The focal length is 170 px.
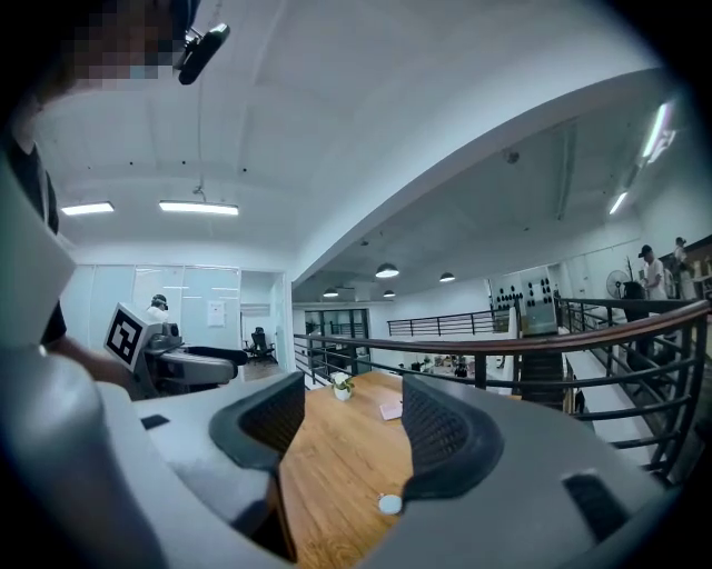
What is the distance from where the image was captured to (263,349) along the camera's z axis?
4.450 m

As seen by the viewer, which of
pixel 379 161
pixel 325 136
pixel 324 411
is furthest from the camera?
pixel 325 136

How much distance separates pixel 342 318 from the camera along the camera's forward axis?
723.5 cm

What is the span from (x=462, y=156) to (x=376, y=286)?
19.671ft

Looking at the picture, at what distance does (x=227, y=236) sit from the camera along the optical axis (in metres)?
2.917

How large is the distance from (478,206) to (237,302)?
560.4 centimetres

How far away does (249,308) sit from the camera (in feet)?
16.785

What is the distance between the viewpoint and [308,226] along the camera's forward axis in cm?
285.4

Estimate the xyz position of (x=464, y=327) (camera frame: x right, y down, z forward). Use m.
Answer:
(4.178, 1.396, 5.741)

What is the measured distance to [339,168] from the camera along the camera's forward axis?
6.477ft

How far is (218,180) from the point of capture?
2.072 meters

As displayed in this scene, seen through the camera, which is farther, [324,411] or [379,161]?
[379,161]

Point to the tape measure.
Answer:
[389, 503]

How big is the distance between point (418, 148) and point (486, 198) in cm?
318.5

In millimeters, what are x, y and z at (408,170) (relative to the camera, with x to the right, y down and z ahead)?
(407, -927, 1097)

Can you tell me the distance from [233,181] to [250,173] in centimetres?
37.6

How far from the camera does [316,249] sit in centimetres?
248.8

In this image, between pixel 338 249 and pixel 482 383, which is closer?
pixel 482 383
